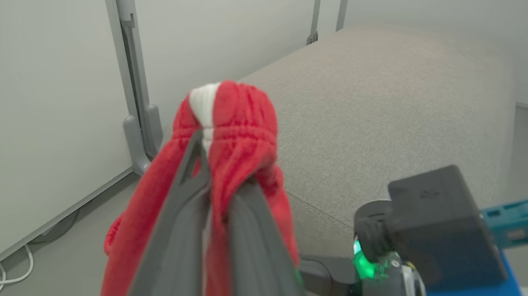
Operator: The seat near (383, 107) vs the spot at pixel (170, 209), which is nearer the lens?
Robot: The spot at pixel (170, 209)
Operator: What is the distance between the camera and the clothing near (235, 114) in inches?
Robot: 3.1 in
Operator: Work out how far the spot at pixel (121, 48) is from the camera's viewpoint. [inches]
Robot: 26.3 in
Operator: I wonder if the spot at pixel (194, 82) is further away from the camera than the spot at pixel (395, 101). (Y/N)
Robot: Y
Operator: Give the range difference of the spot at pixel (425, 85) relative to the spot at pixel (340, 218). [inches]
Robot: 10.0 in
Operator: Is the spot at pixel (9, 293) at less than 20 in from the camera? (Y/N)
Robot: N
